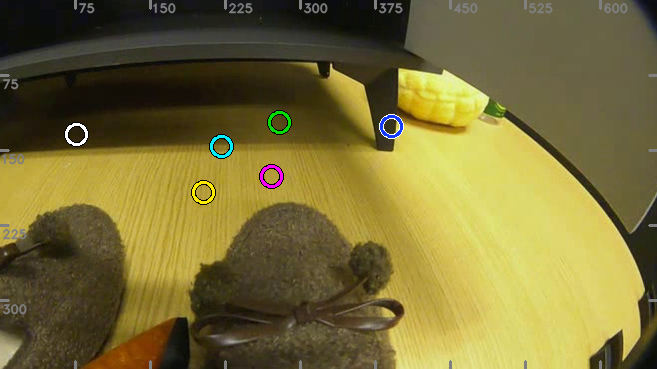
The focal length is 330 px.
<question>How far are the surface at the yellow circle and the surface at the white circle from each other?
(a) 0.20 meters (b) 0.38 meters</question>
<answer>a</answer>
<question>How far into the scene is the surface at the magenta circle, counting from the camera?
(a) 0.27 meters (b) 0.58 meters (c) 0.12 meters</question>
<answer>a</answer>
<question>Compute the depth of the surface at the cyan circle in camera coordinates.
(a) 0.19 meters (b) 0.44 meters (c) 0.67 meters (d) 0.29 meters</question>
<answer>d</answer>
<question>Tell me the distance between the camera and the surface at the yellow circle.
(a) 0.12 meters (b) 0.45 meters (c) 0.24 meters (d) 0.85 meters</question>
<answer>c</answer>
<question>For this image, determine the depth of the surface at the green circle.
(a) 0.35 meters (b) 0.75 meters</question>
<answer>a</answer>
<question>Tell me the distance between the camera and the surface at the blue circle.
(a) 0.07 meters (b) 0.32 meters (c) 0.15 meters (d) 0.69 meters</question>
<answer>b</answer>
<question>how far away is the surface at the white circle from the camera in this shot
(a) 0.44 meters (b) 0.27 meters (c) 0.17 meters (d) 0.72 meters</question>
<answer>b</answer>
